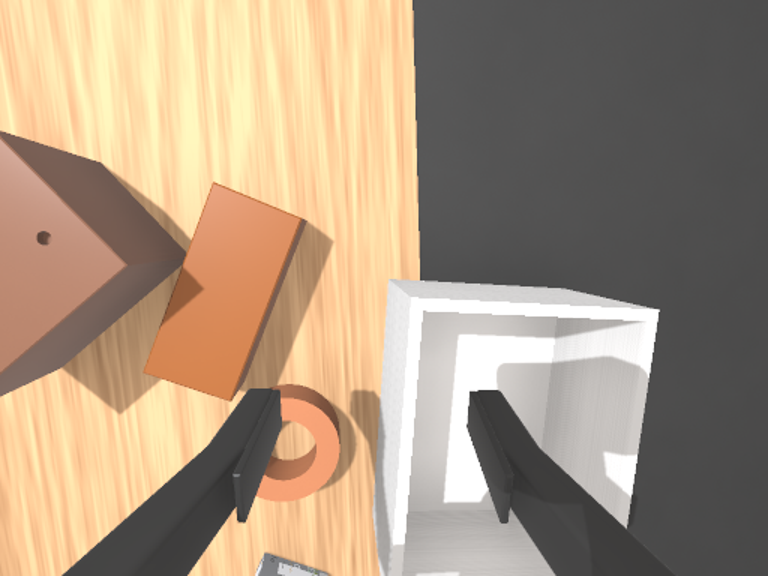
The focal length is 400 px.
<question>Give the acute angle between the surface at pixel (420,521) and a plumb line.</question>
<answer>Approx. 0 deg</answer>
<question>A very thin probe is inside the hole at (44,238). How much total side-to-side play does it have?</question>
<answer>Approx. 0.2 in</answer>
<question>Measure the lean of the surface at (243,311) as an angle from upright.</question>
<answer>Approx. 90 deg</answer>
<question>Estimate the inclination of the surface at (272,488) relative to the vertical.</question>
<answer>Approx. 89 deg</answer>
